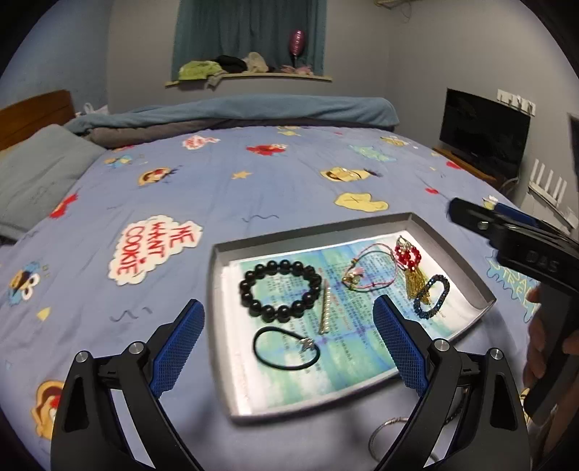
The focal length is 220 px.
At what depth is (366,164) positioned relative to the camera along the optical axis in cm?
57.5

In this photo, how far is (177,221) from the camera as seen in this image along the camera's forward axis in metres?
0.343

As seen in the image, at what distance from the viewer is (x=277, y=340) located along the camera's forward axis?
0.193 meters

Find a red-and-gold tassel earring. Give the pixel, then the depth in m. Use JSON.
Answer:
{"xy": [411, 266], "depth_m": 0.262}

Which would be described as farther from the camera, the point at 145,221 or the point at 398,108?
the point at 398,108

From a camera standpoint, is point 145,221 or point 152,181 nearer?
point 145,221

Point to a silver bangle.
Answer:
(387, 431)

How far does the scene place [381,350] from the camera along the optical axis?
0.593ft

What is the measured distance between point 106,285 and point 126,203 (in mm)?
247

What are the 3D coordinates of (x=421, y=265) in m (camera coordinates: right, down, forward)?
(0.181, 0.036, 0.268)

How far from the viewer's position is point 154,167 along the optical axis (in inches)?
21.55

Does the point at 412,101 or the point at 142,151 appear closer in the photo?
the point at 142,151

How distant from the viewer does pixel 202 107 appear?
0.854m

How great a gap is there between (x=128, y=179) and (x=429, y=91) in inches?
86.48

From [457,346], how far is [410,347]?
179mm

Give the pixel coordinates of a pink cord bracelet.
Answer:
[369, 272]

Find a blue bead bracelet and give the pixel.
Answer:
(432, 295)

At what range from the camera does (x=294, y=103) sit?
3.155 ft

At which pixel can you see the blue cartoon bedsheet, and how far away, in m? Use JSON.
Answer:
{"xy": [253, 188], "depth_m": 0.438}

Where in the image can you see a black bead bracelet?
(280, 292)

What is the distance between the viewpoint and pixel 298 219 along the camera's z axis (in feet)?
1.151

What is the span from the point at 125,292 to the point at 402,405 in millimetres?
324

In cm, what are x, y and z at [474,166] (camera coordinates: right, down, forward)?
(125.4, -49.5, 105.9)
